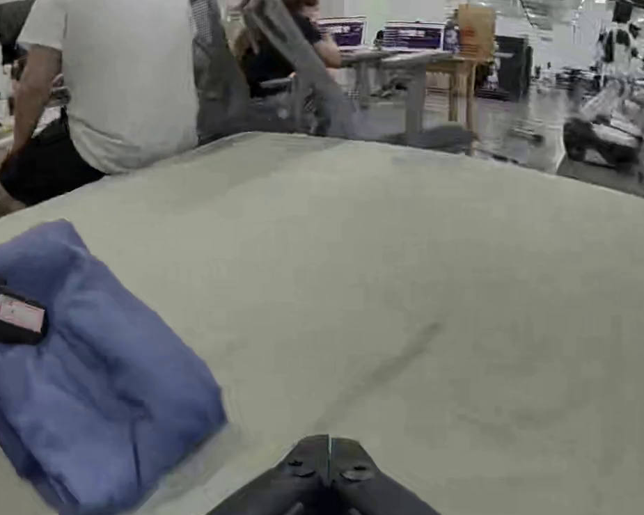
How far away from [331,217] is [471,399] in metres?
0.387

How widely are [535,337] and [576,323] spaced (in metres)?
0.064

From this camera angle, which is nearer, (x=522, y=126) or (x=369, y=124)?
(x=369, y=124)

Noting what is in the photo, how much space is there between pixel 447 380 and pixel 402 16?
838.1 cm

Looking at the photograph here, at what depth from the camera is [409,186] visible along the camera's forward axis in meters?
0.744

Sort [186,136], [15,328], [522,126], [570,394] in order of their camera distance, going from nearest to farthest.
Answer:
[15,328], [570,394], [186,136], [522,126]

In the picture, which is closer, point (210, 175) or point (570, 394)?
point (570, 394)

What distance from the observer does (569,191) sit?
0.748 m

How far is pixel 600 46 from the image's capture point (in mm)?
2550

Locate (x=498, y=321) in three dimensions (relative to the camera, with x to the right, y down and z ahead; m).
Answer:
(0.180, 0.065, 0.375)

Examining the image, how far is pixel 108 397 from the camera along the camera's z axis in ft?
0.767

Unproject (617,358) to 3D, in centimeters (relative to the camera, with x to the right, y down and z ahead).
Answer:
(28.8, 9.8, 30.9)

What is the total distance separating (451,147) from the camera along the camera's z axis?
4.001 ft

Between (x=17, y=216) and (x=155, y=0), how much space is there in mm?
683

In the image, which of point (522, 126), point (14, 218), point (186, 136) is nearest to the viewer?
point (14, 218)

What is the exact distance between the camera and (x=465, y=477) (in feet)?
0.741

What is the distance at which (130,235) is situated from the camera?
1.932 feet

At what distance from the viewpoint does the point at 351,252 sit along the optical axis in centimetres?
51.1

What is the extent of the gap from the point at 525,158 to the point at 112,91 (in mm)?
3074

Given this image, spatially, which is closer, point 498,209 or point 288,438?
point 288,438

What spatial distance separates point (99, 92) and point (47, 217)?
387 mm

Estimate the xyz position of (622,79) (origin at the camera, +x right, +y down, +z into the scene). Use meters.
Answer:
(2.490, -1.513, 2.463)

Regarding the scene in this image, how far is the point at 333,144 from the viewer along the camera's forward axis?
3.573 feet
